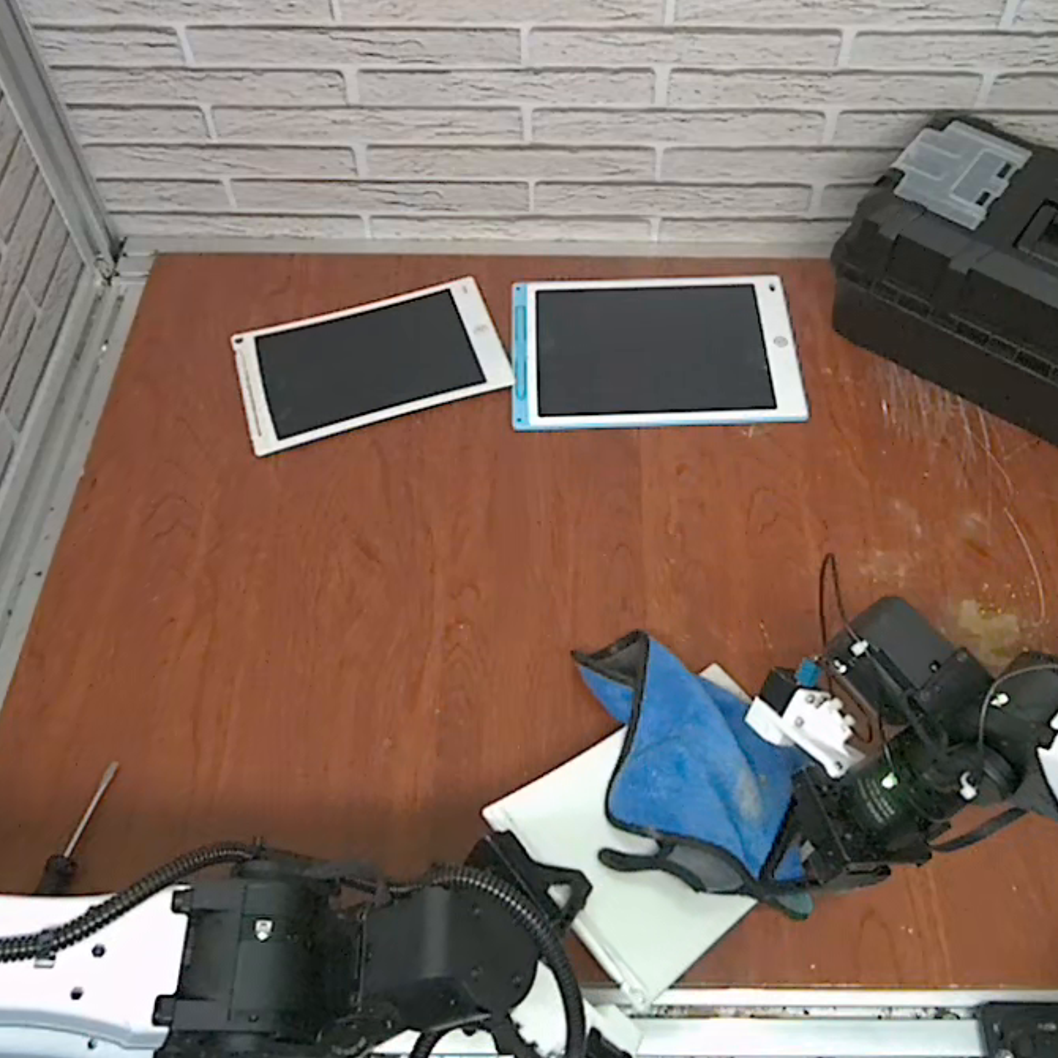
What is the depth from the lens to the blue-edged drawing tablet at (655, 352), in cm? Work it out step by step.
Edges: (509, 356), (801, 348)
Actual span ~ 29.1 cm
Span in pixels = sqrt((801 - 509)**2 + (356 - 348)**2) = 292 px
Focal length ~ 1140 px
Depth = focal length * actual span / span in pixels = 1140 * 29.1 / 292 = 113.6 cm
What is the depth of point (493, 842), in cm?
66.9
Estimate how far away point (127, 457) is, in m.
1.08
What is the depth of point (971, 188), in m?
1.04
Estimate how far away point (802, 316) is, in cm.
117.7
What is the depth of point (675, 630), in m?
0.97
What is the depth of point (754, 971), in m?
0.80
